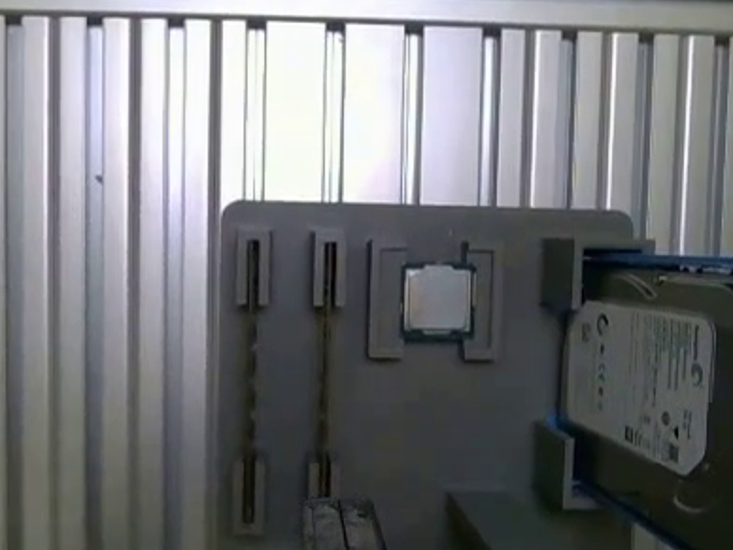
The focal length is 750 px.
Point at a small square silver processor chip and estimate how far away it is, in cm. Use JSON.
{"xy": [437, 299], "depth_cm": 35.9}
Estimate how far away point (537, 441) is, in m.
0.371
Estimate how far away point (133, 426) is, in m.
0.377
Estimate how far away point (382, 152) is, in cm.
37.2
